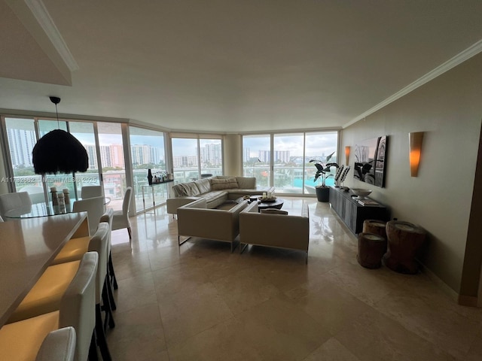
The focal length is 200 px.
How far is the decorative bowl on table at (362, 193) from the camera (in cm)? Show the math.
Edge pixels: (350, 189), (371, 191)
Physical span ~ 43.3 cm
Span in pixels = sqrt((371 - 350)**2 + (191 - 189)**2) = 21 px
Depth = focal length * physical span / span in pixels = 200 * 43.3 / 21 = 412.4 cm
